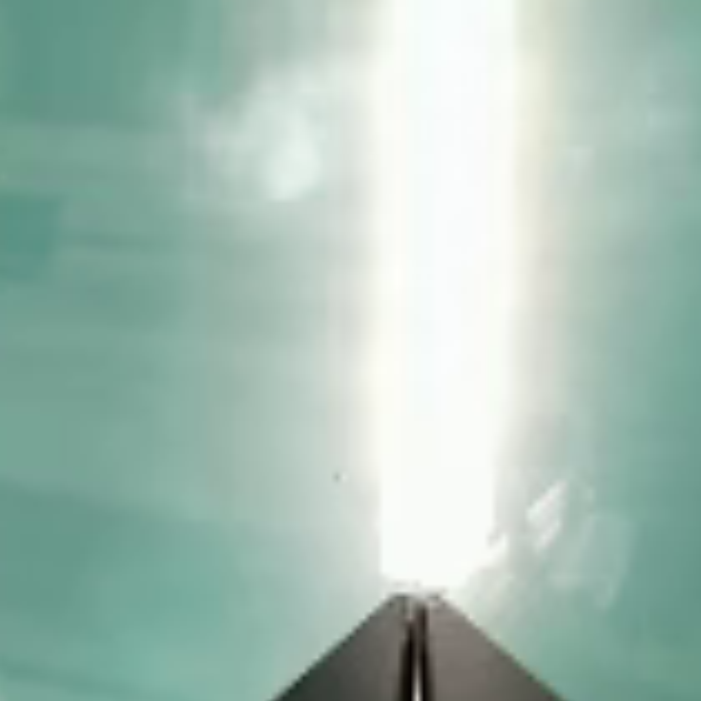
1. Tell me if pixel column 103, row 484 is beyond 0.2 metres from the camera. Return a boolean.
true
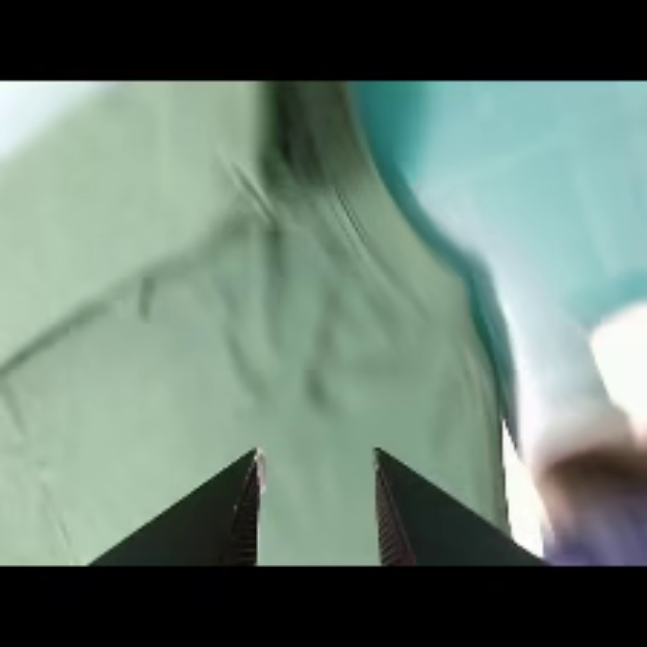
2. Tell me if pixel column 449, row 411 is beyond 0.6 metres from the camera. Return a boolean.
false
